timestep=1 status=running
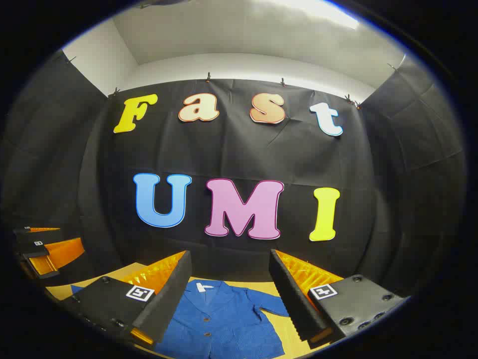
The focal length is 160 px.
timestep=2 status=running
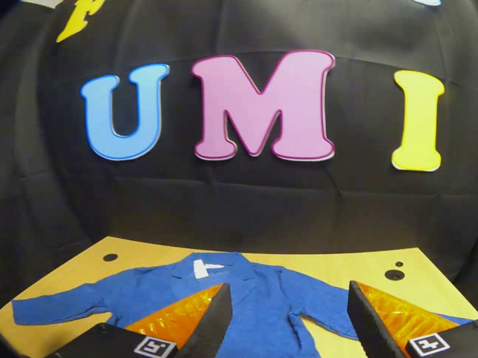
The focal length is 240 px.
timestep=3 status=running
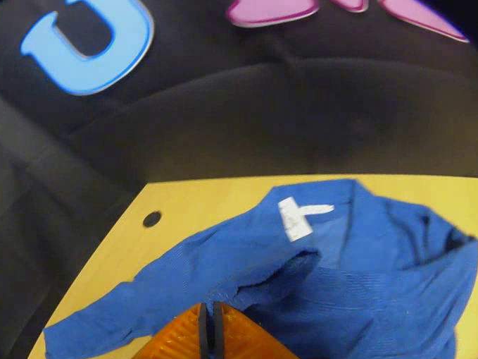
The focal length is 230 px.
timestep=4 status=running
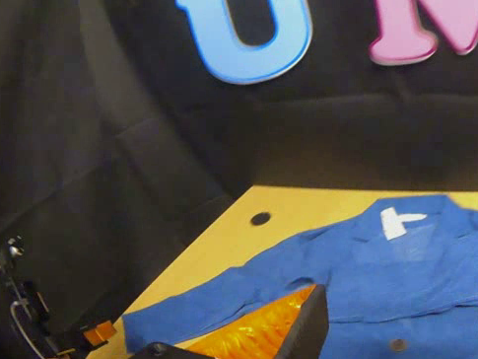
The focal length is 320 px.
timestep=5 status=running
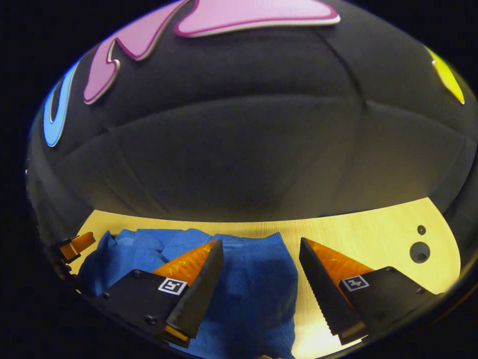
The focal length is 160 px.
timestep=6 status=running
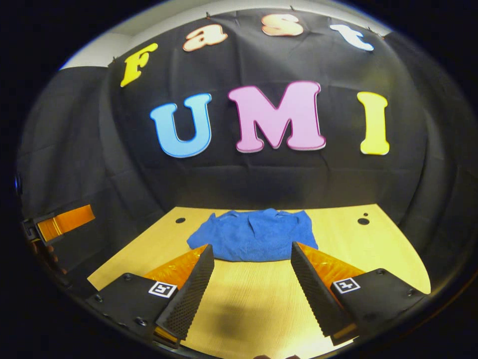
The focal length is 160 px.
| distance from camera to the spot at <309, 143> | 583mm |
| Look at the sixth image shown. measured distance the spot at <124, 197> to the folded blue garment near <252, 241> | 786mm |
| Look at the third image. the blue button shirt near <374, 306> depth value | 171mm |
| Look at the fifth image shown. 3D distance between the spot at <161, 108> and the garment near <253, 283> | 280mm |
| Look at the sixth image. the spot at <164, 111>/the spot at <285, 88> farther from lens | the spot at <164, 111> |
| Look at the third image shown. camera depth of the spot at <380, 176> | 385mm |
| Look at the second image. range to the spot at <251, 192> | 643mm |
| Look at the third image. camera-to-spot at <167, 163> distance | 544mm |
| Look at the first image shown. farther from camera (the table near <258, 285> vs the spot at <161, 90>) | the spot at <161, 90> |
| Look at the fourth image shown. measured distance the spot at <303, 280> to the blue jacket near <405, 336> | 206mm |
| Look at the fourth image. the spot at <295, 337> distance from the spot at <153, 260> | 1174mm |
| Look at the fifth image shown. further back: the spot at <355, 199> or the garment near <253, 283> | the spot at <355, 199> |
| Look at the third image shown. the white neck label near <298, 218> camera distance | 356mm |
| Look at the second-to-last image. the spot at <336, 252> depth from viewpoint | 101mm |
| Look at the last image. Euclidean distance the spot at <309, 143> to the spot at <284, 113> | 173mm |
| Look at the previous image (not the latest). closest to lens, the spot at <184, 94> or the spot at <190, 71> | the spot at <190, 71> |
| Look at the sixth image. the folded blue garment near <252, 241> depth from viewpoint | 524mm |
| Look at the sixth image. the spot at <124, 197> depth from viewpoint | 765mm |
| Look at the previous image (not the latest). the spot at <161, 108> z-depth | 164mm |
